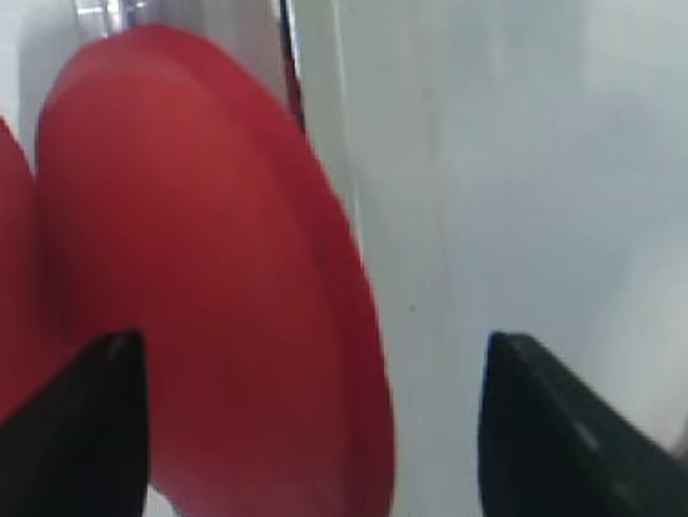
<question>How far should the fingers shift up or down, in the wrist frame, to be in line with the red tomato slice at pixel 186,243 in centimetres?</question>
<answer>up 2.1</answer>
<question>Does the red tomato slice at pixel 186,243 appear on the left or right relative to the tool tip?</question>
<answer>left</answer>
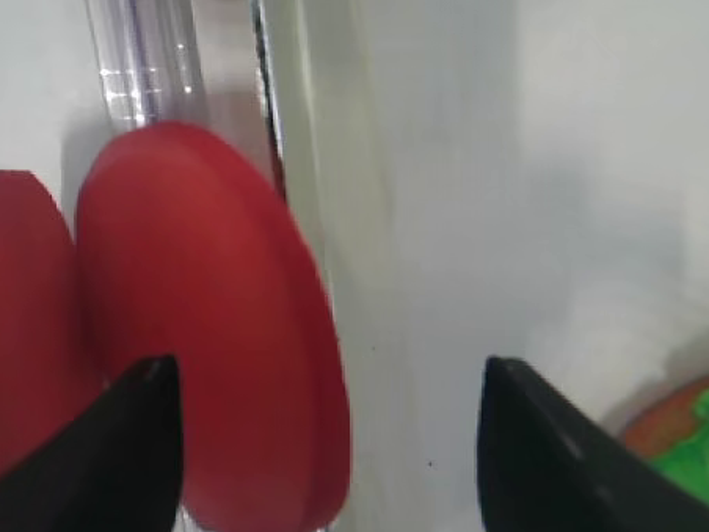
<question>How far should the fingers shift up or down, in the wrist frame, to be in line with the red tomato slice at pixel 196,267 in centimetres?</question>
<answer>up 1.7</answer>
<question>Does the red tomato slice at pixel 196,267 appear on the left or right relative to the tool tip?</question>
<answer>left</answer>
